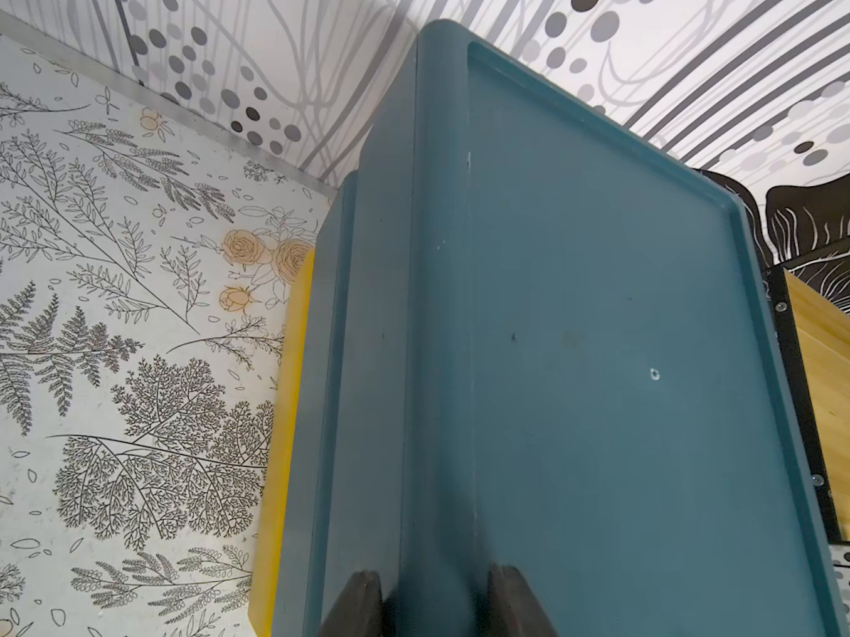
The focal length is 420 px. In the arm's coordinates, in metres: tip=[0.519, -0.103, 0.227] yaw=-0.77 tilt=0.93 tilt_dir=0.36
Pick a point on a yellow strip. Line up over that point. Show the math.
Yellow strip: at (267, 552)
Spot straight below the gripper: (428, 586)
Gap right in the picture ≈ -0.004 m
Gap up in the picture ≈ -0.006 m (measured in the arm's xy plane; from this camera angle, the point appears above the landing spot)
Picture right, in the arm's axes = (cos(yaw), sin(yaw)) = (cos(-0.77), sin(-0.77)) = (0.718, -0.696)
Picture up, in the arm's axes = (-sin(yaw), cos(yaw)) = (0.696, 0.718)
Move = gap right × picture right + gap up × picture up = -0.004 × (0.718, -0.696) + (-0.006) × (0.696, 0.718) = (-0.007, -0.002) m
Goal = tip + move = (0.519, -0.103) + (-0.007, -0.002) = (0.512, -0.105) m
Distance to move = √((-0.007)² + (-0.002)²) = 0.007 m
Lined up already (within 0.02 m)? 0.007 < 0.02, so yes
